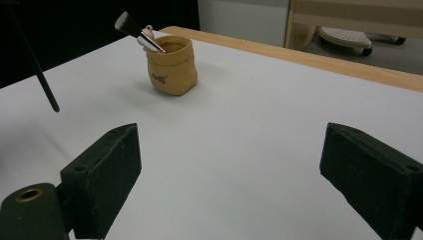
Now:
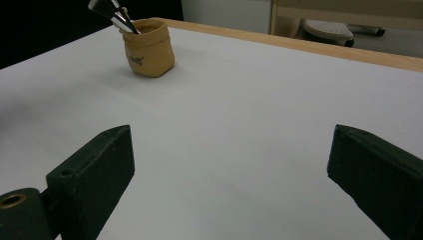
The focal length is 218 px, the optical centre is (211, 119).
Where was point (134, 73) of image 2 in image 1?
[155, 90]
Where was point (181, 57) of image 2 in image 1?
[202, 73]
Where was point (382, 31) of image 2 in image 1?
[402, 39]
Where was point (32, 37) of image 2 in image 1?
[51, 42]
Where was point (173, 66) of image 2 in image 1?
[195, 84]
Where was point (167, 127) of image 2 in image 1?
[192, 155]
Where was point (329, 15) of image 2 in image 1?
[348, 23]
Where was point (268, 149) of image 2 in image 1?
[303, 187]
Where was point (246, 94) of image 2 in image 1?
[274, 120]
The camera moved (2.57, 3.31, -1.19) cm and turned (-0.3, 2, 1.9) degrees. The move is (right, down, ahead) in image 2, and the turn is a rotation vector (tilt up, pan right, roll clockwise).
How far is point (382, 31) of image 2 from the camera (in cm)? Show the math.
In image 1: (402, 39)
Lens distortion: small
Corrected for the turn = (402, 39) rotated by (0.3, -2, -1.9) degrees = (387, 34)
Disparity in x = 387 − 382 = 5 px, too small to triangulate
Depth ≈ 172.6 cm
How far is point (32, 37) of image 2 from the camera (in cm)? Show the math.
In image 1: (51, 42)
Lens distortion: small
Corrected for the turn = (51, 42) rotated by (0.3, -2, -1.9) degrees = (36, 44)
Disparity in y = 44 − 37 = 7 px, too small to triangulate
Depth ≈ 89.6 cm
